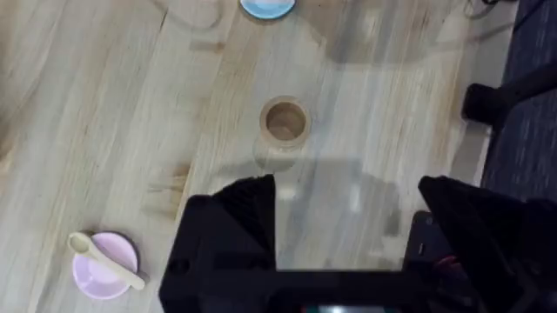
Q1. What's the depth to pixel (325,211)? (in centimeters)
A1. 39.3 cm

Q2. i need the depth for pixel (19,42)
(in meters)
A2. 0.424 m

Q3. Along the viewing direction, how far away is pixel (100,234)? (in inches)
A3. 15.2 in

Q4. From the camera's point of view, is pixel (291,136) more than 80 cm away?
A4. nope

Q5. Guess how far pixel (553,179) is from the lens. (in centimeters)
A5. 112.0 cm

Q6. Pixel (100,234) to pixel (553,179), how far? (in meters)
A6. 1.402 m

